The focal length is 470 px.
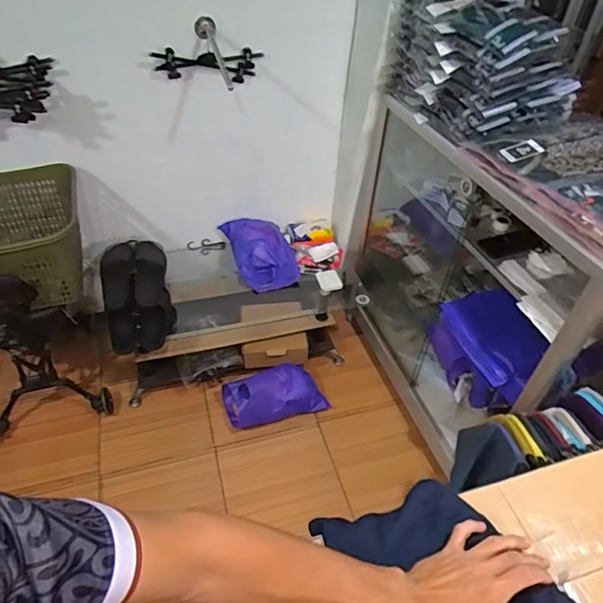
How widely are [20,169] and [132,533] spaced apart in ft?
5.071

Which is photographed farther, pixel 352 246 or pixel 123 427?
pixel 352 246

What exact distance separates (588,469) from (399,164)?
112.0 cm

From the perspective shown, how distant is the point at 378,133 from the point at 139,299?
1.008 metres

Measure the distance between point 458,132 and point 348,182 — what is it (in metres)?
0.670

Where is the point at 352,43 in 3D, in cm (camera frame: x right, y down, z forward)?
(18.1, -91.2, 165.2)

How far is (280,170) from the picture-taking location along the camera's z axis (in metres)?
1.846

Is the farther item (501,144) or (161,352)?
(161,352)

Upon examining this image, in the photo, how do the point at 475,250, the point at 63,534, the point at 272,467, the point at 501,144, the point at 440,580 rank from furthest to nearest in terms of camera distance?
1. the point at 272,467
2. the point at 475,250
3. the point at 501,144
4. the point at 440,580
5. the point at 63,534

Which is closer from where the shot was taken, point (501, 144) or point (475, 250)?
point (501, 144)

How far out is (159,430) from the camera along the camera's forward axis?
176.4 cm

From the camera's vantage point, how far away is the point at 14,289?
1317 millimetres

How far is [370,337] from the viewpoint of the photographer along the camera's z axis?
6.606 ft

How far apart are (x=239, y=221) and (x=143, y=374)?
688mm

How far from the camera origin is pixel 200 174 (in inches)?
68.77

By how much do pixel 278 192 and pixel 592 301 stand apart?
123.4 centimetres

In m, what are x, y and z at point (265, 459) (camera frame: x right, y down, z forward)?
(-0.130, 0.566, 1.713)

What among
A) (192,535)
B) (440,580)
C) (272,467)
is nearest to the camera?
(192,535)

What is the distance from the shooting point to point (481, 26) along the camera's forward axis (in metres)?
1.167

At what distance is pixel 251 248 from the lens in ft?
6.001

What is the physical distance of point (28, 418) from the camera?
5.795ft

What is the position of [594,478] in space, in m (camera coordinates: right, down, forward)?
(0.391, 0.236, 0.645)

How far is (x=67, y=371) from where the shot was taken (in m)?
1.898
